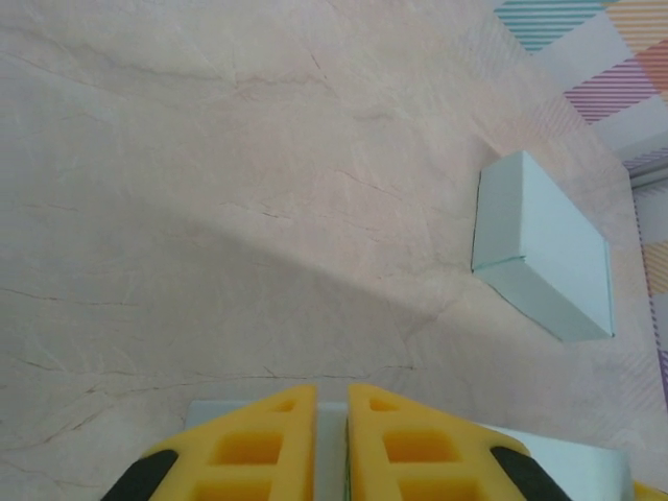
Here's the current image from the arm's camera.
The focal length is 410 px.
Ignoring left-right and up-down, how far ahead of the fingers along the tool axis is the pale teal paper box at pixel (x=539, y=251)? About 20.4 cm, forward only.
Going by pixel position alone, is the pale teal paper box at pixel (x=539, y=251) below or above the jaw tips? The pale teal paper box at pixel (x=539, y=251) appears above the jaw tips in the image.
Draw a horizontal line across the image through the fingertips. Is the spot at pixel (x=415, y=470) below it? Yes.
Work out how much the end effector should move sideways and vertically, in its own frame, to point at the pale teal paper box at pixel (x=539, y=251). Shift 15.7 cm right and 6.0 cm down.
